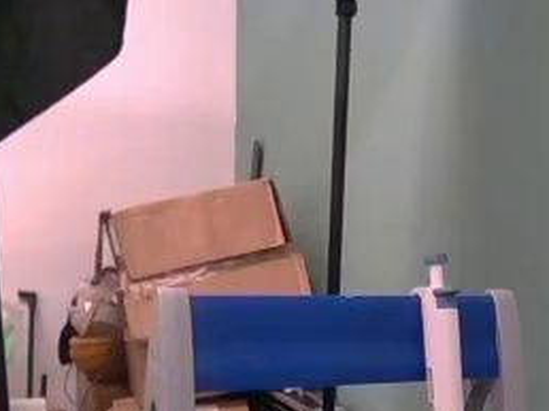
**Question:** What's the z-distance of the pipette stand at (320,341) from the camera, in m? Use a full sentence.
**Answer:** Looking through the camera, the pipette stand at (320,341) is about 0.63 meters away.

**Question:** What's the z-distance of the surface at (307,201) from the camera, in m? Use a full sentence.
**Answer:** Looking through the camera, the surface at (307,201) is about 2.12 meters away.

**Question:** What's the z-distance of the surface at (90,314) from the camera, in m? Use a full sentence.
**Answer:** Looking through the camera, the surface at (90,314) is about 2.10 meters away.

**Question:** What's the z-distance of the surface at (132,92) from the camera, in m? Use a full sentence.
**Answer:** Looking through the camera, the surface at (132,92) is about 2.71 meters away.

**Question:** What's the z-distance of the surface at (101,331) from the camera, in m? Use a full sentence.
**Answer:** Looking through the camera, the surface at (101,331) is about 2.11 meters away.

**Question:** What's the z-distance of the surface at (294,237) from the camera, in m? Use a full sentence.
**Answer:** Looking through the camera, the surface at (294,237) is about 2.21 meters away.

